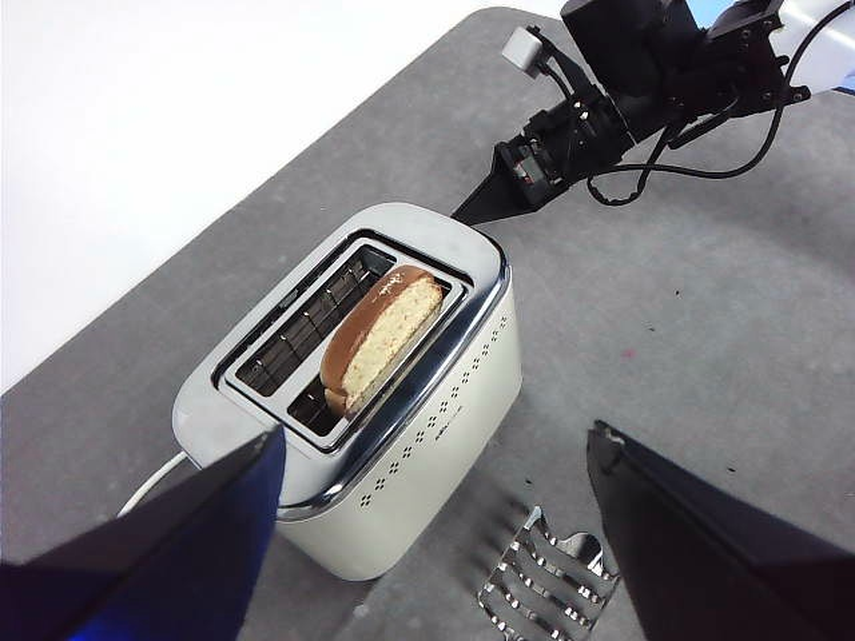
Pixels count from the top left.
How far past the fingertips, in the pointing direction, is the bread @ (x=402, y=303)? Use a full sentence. Depth-wise, along the approach, the bread @ (x=402, y=303) lies in front of the fingers by 25.7 centimetres.
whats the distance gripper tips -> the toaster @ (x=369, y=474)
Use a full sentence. The straight-line distance between the gripper tips and the toaster @ (x=369, y=474) is 25.7 centimetres.
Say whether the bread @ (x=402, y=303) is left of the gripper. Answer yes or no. yes
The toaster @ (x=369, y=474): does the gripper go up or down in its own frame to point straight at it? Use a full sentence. For pointing at the toaster @ (x=369, y=474), the required vertical shift in the gripper's own frame is down.
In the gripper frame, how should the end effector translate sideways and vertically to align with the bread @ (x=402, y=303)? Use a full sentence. The sideways and vertical offset from the gripper's axis to the bread @ (x=402, y=303) is 2.3 centimetres left and 5.5 centimetres down.
